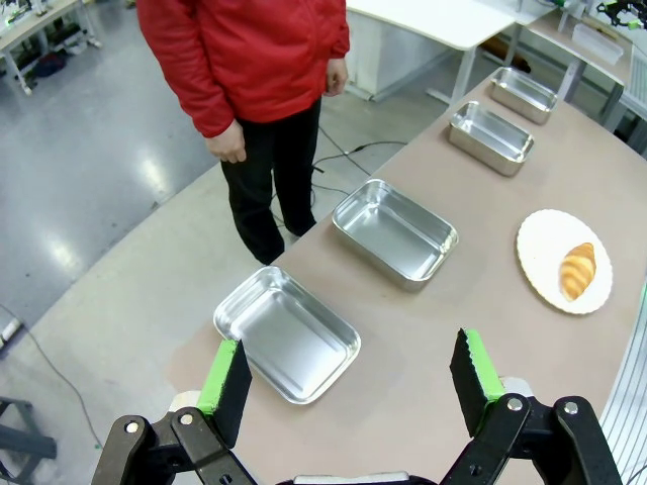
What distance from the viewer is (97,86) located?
2502 mm

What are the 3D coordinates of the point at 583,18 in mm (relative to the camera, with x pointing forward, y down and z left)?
(1418, -1321, -1497)

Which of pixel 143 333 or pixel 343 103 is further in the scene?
pixel 343 103

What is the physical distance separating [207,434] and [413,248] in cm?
54.8

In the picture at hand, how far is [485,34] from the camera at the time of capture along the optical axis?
1.097m

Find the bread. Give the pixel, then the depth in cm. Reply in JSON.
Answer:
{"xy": [578, 270], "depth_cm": 53.1}

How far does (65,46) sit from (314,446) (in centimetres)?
459.5

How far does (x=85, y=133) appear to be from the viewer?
7.077 feet

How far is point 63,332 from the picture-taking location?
1411 mm

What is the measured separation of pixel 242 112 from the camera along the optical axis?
79.7 cm

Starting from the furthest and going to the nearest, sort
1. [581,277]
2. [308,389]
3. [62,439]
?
1. [62,439]
2. [581,277]
3. [308,389]

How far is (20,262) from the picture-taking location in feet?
5.245

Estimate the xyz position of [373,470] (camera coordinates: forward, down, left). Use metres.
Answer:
(0.420, 0.293, -0.065)

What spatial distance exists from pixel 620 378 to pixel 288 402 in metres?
0.719

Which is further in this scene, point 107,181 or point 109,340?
point 107,181

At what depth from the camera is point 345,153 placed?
6.494 ft

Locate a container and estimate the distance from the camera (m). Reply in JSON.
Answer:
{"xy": [287, 332], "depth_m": 0.523}

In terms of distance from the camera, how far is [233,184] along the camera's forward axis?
111.0cm

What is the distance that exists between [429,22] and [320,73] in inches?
24.97
